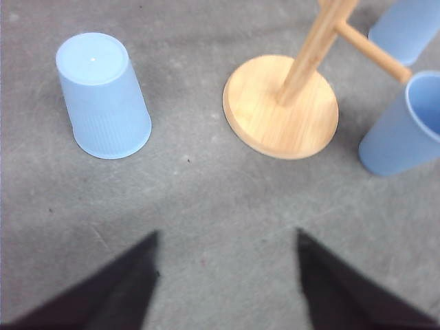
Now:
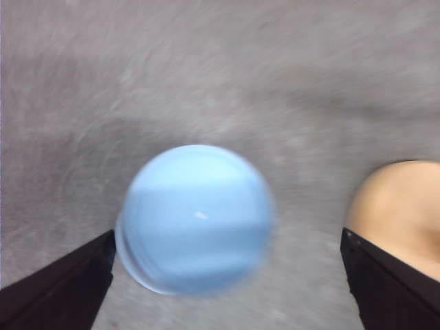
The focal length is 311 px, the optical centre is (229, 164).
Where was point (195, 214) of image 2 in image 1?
[90, 58]
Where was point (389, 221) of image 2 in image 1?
[244, 92]
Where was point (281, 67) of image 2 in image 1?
[157, 28]
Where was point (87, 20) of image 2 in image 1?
[25, 30]
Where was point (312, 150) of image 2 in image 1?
[190, 68]
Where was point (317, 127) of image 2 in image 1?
[190, 55]
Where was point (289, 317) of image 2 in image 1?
[196, 158]
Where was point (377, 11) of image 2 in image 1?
out of view
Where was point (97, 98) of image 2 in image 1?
[42, 69]
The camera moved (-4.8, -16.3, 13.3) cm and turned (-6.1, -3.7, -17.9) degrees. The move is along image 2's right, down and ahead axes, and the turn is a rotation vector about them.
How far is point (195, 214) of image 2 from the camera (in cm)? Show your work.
In image 1: (90, 58)
Lens distortion: small
Corrected for the turn = (90, 58) rotated by (6.1, 3.7, 17.9) degrees = (152, -13)
Parallax in y = -13 − 214 = -227 px
Pixels from centre = -13 − 164 = -177 px
Depth = (focal length × move down − pixels from centre × move ahead) ÷ parallax = (311 × (-16.3) − (-177) × 13.3) ÷ (-227) = (-5069.3 − (-2354.1)) ÷ (-227) = -2715.2 ÷ (-227) = 12.0 cm
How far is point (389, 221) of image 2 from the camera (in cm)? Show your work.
In image 1: (244, 92)
Lens distortion: small
Corrected for the turn = (244, 92) rotated by (6.1, 3.7, 17.9) degrees = (292, 68)
Parallax in y = 68 − 221 = -153 px
Pixels from centre = 68 − 164 = -96 px
Depth = (focal length × move down − pixels from centre × move ahead) ÷ parallax = (311 × (-16.3) − (-96) × 13.3) ÷ (-153) = (-5069.3 − (-1276.8)) ÷ (-153) = -3792.5 ÷ (-153) = 24.8 cm
